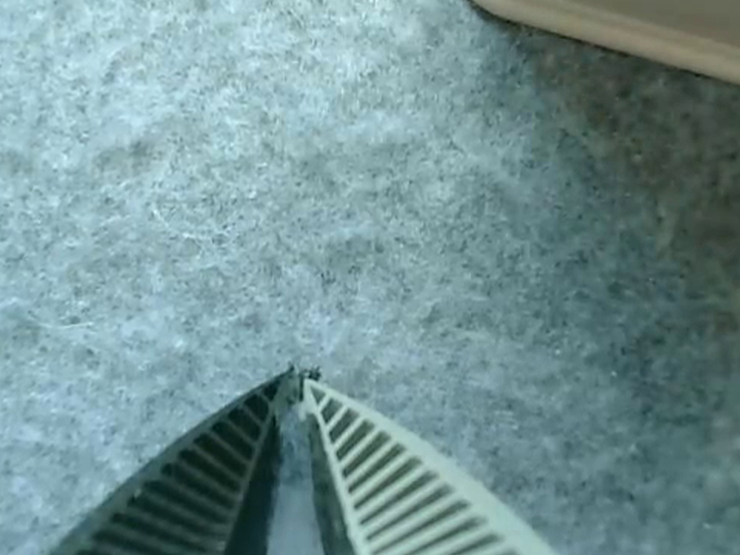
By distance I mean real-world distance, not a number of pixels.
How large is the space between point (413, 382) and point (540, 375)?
0.98 inches

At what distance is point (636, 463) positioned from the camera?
5.32 inches

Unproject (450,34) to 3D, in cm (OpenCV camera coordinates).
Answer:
(1.6, -5.0, 14.6)

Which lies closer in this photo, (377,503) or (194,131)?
(377,503)

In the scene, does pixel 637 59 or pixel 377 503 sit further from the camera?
pixel 637 59

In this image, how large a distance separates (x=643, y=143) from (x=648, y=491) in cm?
6.8

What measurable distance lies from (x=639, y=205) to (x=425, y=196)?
0.04 meters

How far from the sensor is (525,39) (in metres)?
0.14

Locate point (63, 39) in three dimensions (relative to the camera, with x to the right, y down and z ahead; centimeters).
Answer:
(-6.6, -5.1, 14.7)

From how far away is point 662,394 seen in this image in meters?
0.14

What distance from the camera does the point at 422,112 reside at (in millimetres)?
144

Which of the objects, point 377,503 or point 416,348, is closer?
point 377,503

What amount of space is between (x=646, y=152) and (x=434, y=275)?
4.9cm

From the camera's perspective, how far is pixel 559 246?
14.0 cm

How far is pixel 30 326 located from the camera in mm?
140

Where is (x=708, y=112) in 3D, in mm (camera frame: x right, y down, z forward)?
(67, -33, 143)

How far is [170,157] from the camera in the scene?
14.4 cm

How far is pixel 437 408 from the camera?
0.450 ft

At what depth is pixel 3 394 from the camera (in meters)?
0.14

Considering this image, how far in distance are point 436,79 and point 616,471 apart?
0.09m

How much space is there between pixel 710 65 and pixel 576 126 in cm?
2.8
